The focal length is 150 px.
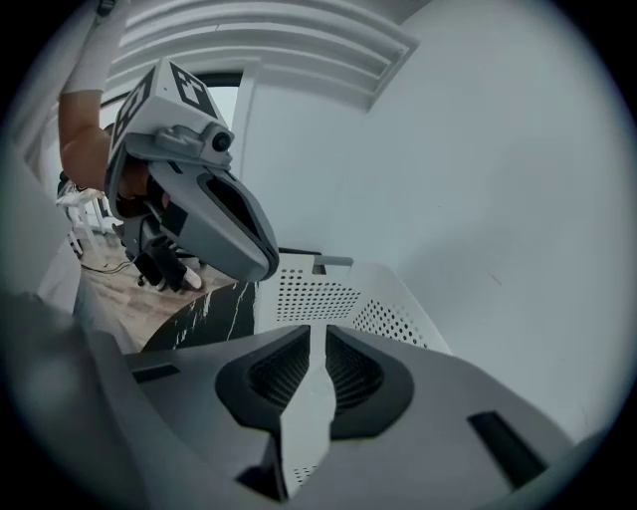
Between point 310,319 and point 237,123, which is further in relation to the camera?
point 237,123

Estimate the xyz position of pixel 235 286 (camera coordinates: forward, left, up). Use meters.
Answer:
(0.419, 0.255, -0.099)

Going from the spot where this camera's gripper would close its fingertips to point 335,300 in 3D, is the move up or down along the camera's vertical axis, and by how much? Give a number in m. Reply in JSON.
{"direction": "down", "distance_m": 0.056}

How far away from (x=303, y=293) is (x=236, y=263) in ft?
0.755

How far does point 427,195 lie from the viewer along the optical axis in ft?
1.554

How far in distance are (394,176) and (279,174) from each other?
97.7 centimetres

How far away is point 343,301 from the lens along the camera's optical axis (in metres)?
0.352

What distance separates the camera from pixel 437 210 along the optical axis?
1.419 feet

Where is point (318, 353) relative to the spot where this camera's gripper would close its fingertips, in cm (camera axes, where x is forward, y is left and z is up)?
(22.1, -0.4, -18.8)

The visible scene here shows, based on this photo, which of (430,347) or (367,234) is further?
(367,234)

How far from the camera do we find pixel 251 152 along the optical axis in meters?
1.068

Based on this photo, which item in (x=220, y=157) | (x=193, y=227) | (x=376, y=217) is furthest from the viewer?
(x=376, y=217)

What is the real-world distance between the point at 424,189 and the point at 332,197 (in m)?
1.011

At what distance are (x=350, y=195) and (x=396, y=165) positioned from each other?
0.484 m

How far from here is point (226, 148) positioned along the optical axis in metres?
0.110

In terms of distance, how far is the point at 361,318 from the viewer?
365 mm

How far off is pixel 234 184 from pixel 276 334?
0.135 metres

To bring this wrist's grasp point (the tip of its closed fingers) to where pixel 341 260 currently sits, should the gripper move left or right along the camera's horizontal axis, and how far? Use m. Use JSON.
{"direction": "right", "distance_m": 0.050}

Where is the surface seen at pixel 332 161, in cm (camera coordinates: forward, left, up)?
(120.1, -12.0, 81.2)

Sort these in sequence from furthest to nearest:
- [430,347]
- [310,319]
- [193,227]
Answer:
[310,319]
[430,347]
[193,227]

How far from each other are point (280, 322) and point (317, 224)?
1328 mm

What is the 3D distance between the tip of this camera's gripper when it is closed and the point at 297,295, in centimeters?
20.6

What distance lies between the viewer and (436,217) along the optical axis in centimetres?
43.6

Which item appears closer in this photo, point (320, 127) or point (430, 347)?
point (430, 347)

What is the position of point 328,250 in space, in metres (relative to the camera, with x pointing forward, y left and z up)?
(1.401, -0.091, 0.033)

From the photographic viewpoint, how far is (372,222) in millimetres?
806

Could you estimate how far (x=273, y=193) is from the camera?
52.11 inches
